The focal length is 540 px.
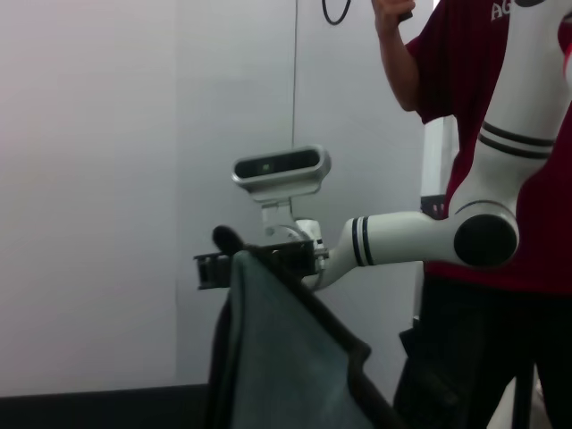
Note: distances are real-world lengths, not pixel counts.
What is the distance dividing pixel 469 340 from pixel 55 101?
0.756m

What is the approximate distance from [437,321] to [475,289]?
0.297 feet

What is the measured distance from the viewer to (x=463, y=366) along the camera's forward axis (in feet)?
3.108

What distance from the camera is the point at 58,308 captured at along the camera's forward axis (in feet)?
2.519

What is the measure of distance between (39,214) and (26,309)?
133 mm

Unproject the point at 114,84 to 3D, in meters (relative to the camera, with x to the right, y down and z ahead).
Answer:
(-0.234, -0.188, 0.777)

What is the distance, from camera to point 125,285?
0.804 meters

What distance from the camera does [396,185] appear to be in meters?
1.301

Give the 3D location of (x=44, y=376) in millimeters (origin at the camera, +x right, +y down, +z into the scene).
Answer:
(-330, 224, 770)

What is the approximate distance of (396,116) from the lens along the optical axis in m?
1.270

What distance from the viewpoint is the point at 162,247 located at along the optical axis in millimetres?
827

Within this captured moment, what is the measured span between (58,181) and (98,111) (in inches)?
4.46

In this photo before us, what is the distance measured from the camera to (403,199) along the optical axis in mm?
1311

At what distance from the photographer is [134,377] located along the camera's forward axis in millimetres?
822
